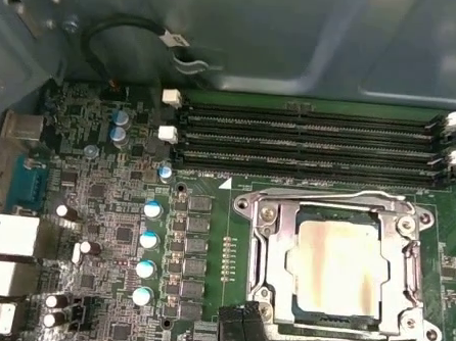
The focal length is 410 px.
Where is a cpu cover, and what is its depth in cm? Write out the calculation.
Location: (272, 252)
Edge pixels: (250, 266), (419, 271)
Span in the image = sqrt((419 - 250)**2 + (271 - 266)**2) = 169 px
True span ~ 8.2 cm
Depth = focal length * true span / span in the image = 410 * 8.2 / 169 = 19.9 cm
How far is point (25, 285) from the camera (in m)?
0.181
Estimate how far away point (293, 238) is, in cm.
19.7
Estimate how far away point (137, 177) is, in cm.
21.0
